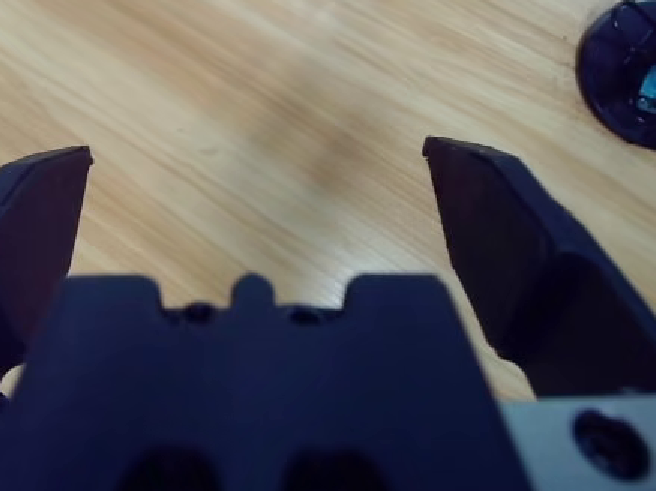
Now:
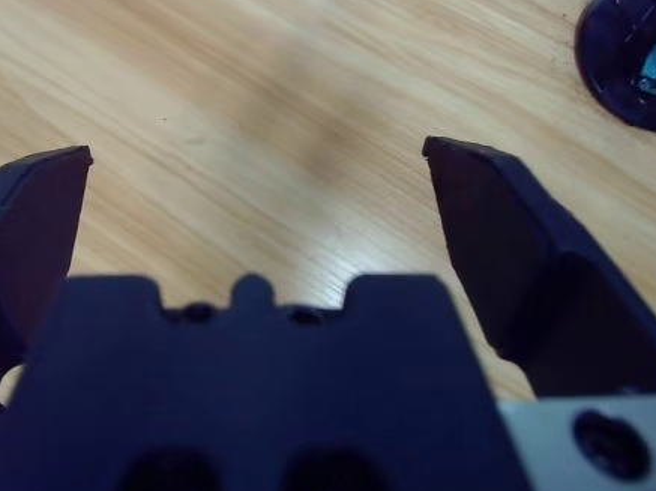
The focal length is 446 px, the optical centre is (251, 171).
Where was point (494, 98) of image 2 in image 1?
[497, 115]
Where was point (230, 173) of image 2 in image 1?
[241, 182]
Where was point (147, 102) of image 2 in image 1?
[164, 113]
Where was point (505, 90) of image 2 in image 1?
[507, 108]
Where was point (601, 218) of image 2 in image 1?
[602, 233]
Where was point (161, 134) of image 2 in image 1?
[176, 143]
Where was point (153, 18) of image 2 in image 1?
[172, 35]
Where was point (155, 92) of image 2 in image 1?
[172, 104]
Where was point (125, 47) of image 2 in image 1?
[144, 61]
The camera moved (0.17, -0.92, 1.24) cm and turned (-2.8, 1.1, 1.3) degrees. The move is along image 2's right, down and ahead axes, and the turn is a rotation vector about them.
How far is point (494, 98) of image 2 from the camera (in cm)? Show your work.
In image 1: (497, 115)
Lens distortion: small
Corrected for the turn = (497, 115) rotated by (2.8, -1.1, -1.3) degrees = (486, 88)
Disparity in y = 88 - 98 = -10 px
Pixels from centre = 88 - 171 = -83 px
Depth = (focal length * move down - pixels from centre * move ahead) / disparity = (446 * (-0.92) - (-83) * 1.24) / (-10) = (-410.32 - (-102.92)) / (-10) = -307.4 / (-10) = 30.7 cm
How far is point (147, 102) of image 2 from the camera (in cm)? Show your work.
In image 1: (164, 113)
Lens distortion: small
Corrected for the turn = (164, 113) rotated by (2.8, -1.1, -1.3) degrees = (153, 93)
Disparity in y = 93 - 102 = -9 px, too small to triangulate
Estimated depth ≈ 32.7 cm
